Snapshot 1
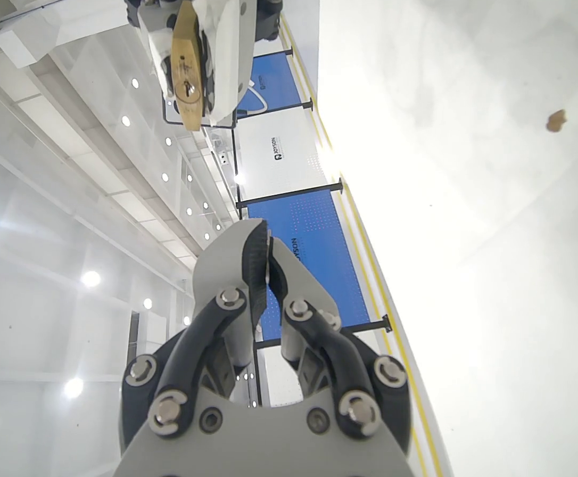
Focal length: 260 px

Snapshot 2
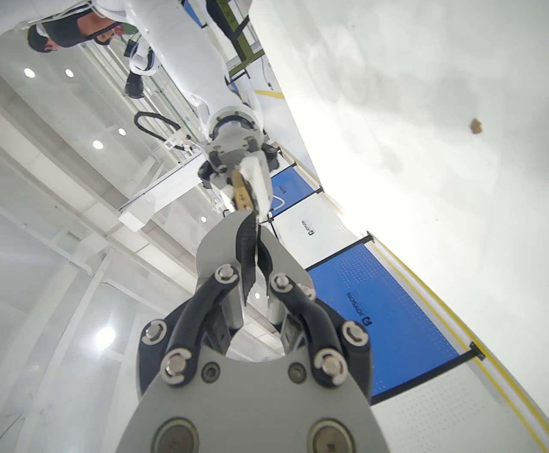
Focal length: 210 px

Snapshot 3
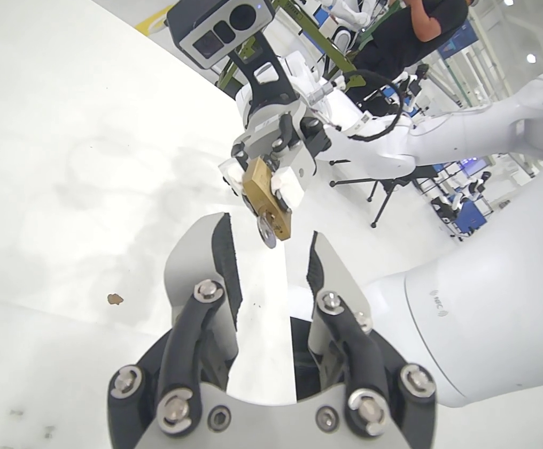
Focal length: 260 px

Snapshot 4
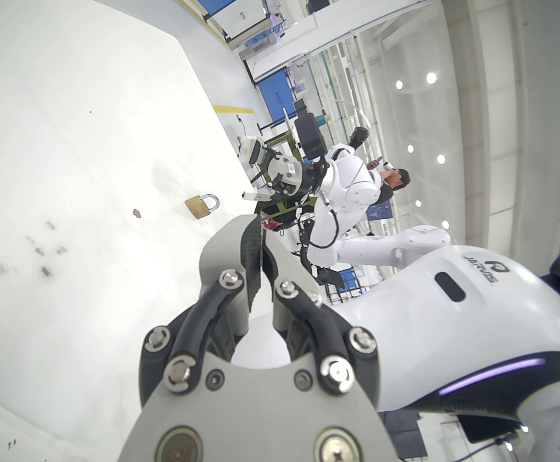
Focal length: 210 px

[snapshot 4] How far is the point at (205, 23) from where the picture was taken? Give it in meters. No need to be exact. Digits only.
3.4

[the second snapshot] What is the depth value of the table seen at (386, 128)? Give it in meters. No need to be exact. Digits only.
0.3

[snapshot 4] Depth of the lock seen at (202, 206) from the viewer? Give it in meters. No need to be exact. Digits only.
0.4

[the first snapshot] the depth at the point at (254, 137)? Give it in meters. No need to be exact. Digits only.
3.2

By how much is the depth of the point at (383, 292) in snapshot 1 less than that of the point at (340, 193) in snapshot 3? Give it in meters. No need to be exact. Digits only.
0.5

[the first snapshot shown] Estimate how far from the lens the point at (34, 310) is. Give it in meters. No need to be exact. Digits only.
2.7

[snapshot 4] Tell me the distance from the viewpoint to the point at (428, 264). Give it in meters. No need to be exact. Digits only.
0.4

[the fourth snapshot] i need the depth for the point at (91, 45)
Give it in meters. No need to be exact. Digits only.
0.3

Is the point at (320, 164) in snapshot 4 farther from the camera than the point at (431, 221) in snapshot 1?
Yes.

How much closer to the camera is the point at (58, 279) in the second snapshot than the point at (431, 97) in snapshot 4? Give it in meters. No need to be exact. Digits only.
1.2

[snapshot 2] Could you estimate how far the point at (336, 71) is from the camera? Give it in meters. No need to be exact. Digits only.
0.3

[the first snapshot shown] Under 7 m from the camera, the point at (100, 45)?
Yes.

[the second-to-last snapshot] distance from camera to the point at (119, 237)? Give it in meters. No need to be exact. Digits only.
0.3

